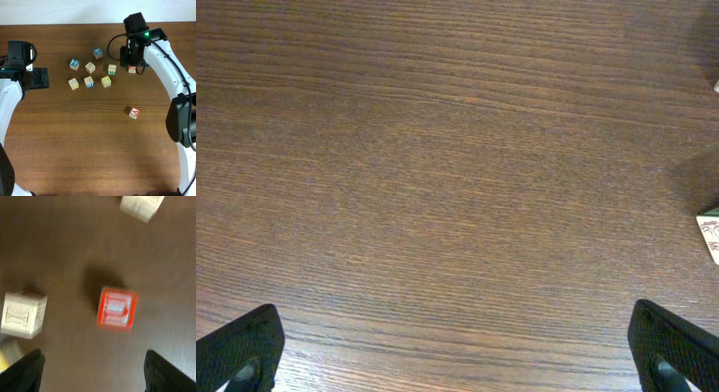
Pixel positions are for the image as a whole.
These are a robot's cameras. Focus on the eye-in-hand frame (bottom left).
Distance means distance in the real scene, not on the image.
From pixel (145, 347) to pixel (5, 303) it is 144 mm.
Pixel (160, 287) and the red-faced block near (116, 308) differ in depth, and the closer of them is the red-faced block near (116, 308).
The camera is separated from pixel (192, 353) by 187 mm.
